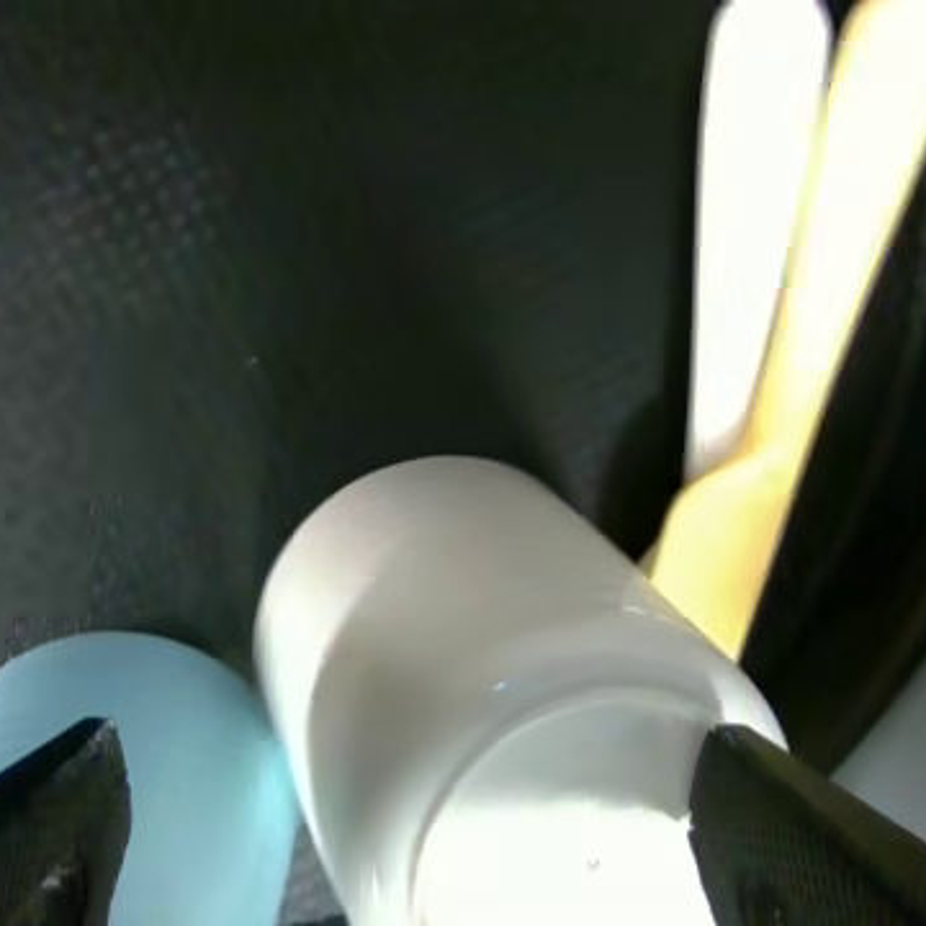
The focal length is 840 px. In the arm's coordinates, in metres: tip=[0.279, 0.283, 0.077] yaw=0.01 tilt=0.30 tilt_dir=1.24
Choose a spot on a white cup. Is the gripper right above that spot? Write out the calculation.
White cup: at (492, 695)
Where the gripper would land: (407, 765)
Error right in the picture: about 0.009 m
Error up in the picture: about 0.009 m
Picture right, in the arm's axes = (cos(yaw), sin(yaw)) = (cos(0.01), sin(0.01)) = (1.000, 0.010)
Picture up, in the arm's axes = (-sin(yaw), cos(yaw)) = (-0.010, 1.000)
Move = error right * picture right + error up * picture up = 0.009 * (1.000, 0.010) + 0.009 * (-0.010, 1.000) = (0.009, 0.009) m
New position = tip + move = (0.279, 0.283) + (0.009, 0.009) = (0.288, 0.292) m
Length of the move = sqrt(0.009^2 + 0.009^2) = 0.013 m
Lined up (within 0.02 m)? 0.013 < 0.02, so yes
